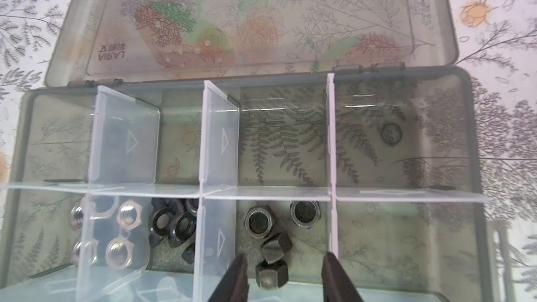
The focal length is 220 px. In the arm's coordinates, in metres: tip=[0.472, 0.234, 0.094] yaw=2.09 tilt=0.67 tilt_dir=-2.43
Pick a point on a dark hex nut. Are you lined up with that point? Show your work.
Dark hex nut: pixel (271, 275)
Where the gripper would land if lowered straight down: (297, 231)
Error right in the image ≈ -0.017 m
Error up in the image ≈ -0.024 m
Image right, in the arm's axes = (cos(yaw), sin(yaw)) = (cos(2.09), sin(2.09)) = (-0.496, 0.868)
Image up, in the arm's axes = (-sin(yaw), cos(yaw)) = (-0.868, -0.496)
Move = error right × image right + error up × image up = -0.017 × (-0.496, 0.868) + (-0.024) × (-0.868, -0.496) = (0.029, -0.003) m
New position = tip + move = (0.472, 0.234) + (0.029, -0.003) = (0.501, 0.231) m
Length of the move = √(0.029² + (-0.003)²) = 0.029 m
Lined up (within 0.02 m)? 0.029 ≥ 0.02, so no
